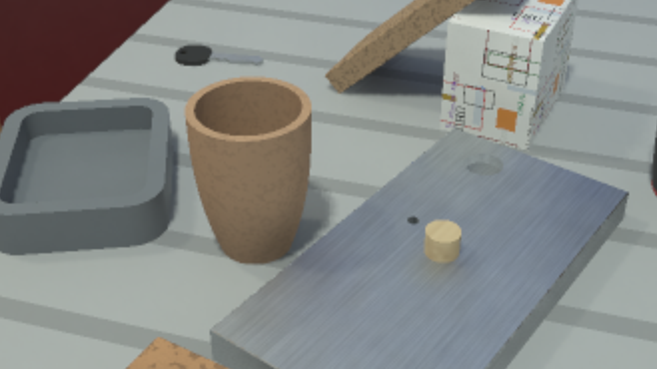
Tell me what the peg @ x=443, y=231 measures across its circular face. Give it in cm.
1.4 cm
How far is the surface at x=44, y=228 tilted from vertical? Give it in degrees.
0°
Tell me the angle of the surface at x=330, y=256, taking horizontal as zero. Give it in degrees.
0°
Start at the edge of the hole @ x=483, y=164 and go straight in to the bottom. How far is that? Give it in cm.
0.5 cm
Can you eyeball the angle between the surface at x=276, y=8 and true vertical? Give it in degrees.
90°
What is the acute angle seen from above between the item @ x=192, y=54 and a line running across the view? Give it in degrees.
11°
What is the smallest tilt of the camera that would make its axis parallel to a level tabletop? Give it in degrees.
36°
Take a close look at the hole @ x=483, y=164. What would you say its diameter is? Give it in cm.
1.7 cm
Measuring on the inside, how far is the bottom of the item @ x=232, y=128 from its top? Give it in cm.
6.3 cm
